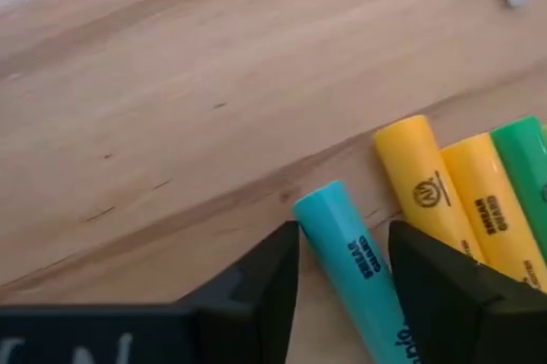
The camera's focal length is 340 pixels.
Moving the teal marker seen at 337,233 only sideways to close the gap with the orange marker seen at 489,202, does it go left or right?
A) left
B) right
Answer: B
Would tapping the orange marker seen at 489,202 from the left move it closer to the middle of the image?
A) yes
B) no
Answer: B
